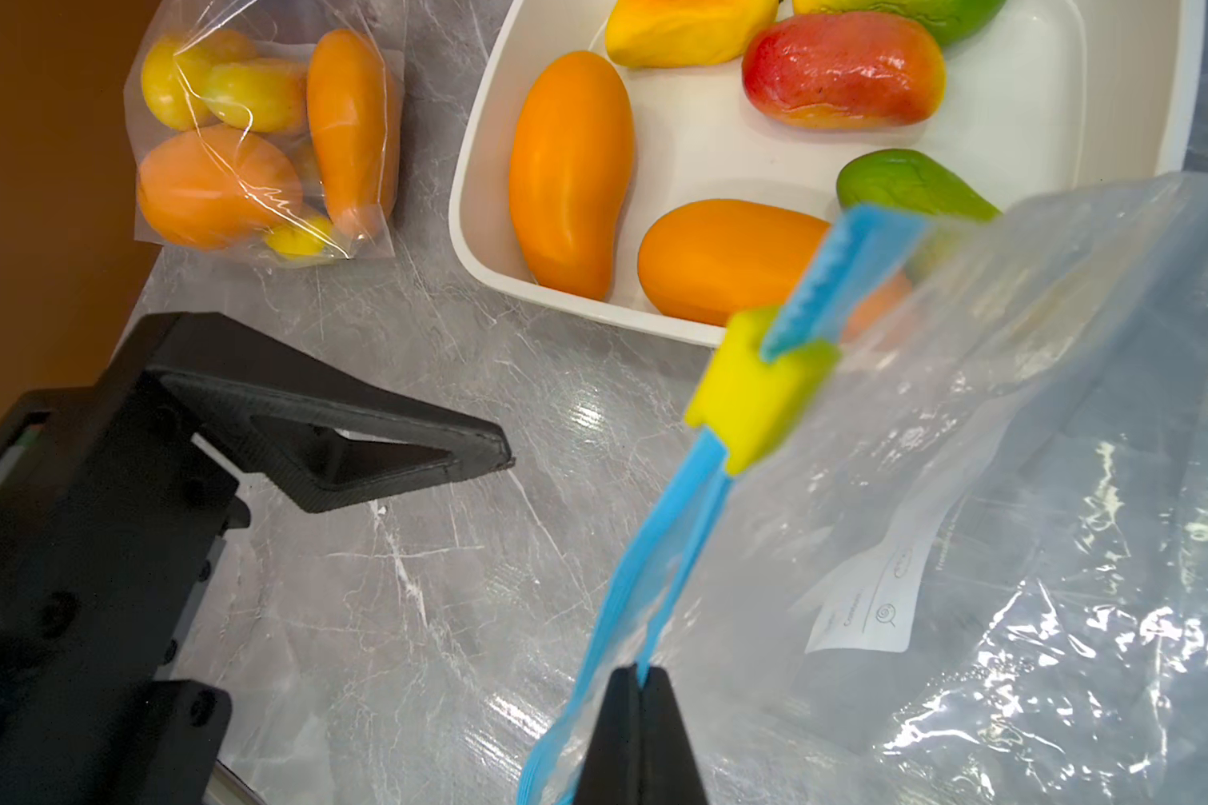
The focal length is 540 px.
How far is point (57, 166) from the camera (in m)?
0.517
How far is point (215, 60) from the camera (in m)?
0.402
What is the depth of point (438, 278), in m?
0.432
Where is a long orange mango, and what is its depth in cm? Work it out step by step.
Pixel: (570, 169)
Edges: (510, 159), (630, 183)
Size in pixels = √((630 - 510)² + (183 - 159)²) = 122 px
Physical size ≈ 8.0 cm
Depth = focal length · physical size / size in pixels = 540 · 8.0 / 122 = 35.4 cm
